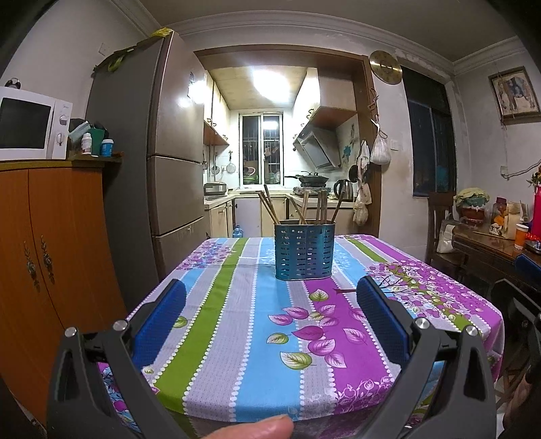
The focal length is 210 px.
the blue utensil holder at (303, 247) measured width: 0.145 m
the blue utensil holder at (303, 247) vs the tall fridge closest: The blue utensil holder
